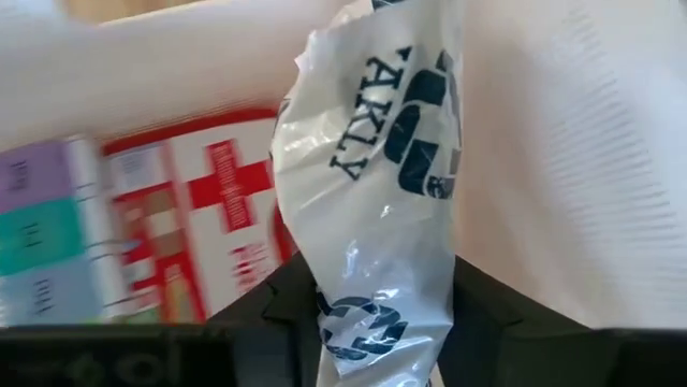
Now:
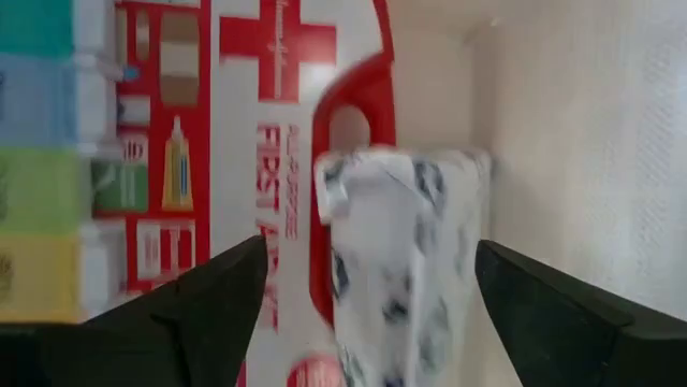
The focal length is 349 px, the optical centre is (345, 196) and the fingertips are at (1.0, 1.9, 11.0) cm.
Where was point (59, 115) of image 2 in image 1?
[88, 294]
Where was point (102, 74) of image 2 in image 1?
[110, 254]
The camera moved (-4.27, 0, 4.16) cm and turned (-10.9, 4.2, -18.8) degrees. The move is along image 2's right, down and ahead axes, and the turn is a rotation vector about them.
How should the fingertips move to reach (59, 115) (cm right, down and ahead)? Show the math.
Match in image 1: (88, 294)
Lens distortion: small
Corrected for the turn = (88, 294) rotated by (10.9, -4.2, 18.8) degrees = (42, 135)
Shift in y = 135 - 115 = 20 px
Pixels from centre = 135 - 196 = -61 px
Depth = (focal length * move down - pixels from centre * move ahead) / shift = (349 * 0 - (-61) * 4.16) / 20 = (0 - (-253.76)) / 20 = 253.76 / 20 = 12.7 cm
Right of the camera: about -10.6 cm
Down from the camera: about -3.0 cm
From the fingertips = (right, down, depth) - fingertips = (-10.6, -3.0, 12.7) - (1.0, 1.9, 11.0) = (-11.6, -4.9, 1.7) cm
Would closing now pinch that exact spot? no
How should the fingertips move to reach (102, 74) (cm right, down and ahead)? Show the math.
Match in image 1: (110, 254)
Lens distortion: small
Corrected for the turn = (110, 254) rotated by (10.9, -4.2, 18.8) degrees = (74, 102)
Shift in x = 74 - 102 = -28 px
Pixels from centre = 74 - 345 = -271 px
Depth = (focal length * move right - pixels from centre * move ahead) / shift = (349 * (-4.27) - (-271) * 4.16) / (-28) = (-1490.23 - (-1127.36)) / (-28) = -362.87 / (-28) = 13.0 cm
Right of the camera = (x - centre x) * depth / focal length = (102 - 345) * 13.0 / 349 = -9.1 cm
Down from the camera = (y - centre y) * depth / focal length = (74 - 196) * 13.0 / 349 = -4.5 cm
From the fingertips = (right, down, depth) - fingertips = (-9.1, -4.5, 13.0) - (1.0, 1.9, 11.0) = (-10.1, -6.4, 2.0) cm
Would closing now pinch that exact spot? no
